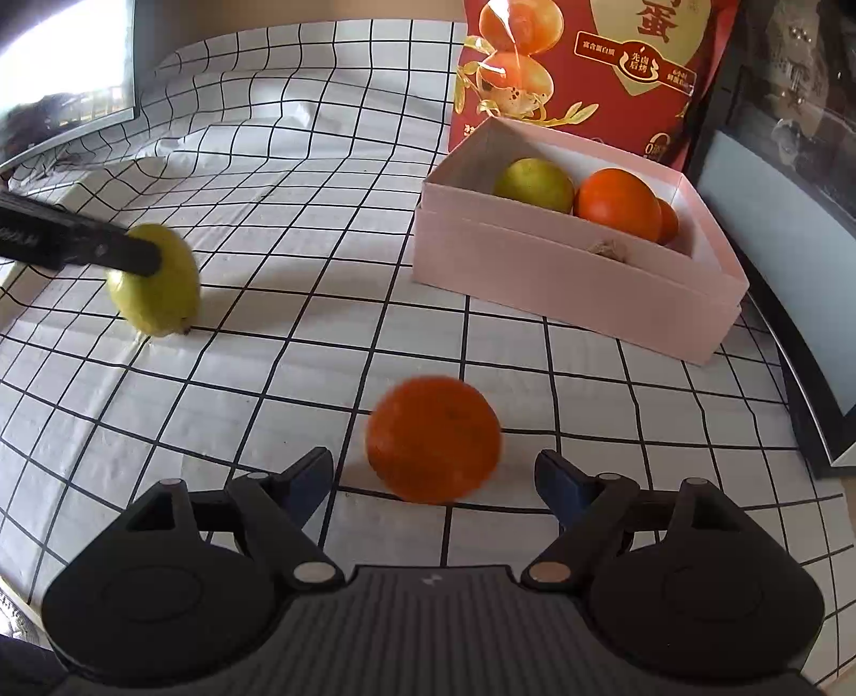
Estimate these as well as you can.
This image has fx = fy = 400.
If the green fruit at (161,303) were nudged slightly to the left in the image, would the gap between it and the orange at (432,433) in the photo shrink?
no
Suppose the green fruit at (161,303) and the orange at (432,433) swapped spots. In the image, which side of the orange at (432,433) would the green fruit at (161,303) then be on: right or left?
right
